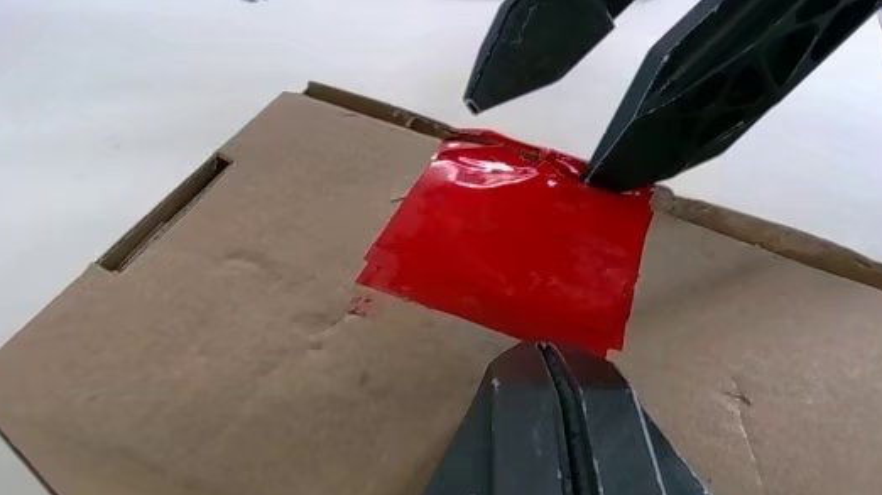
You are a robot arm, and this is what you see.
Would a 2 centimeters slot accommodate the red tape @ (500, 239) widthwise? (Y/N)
N
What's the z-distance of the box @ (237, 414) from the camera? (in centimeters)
Around 9.4 centimeters.
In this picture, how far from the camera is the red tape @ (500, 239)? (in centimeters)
It's 12.6 centimeters away.
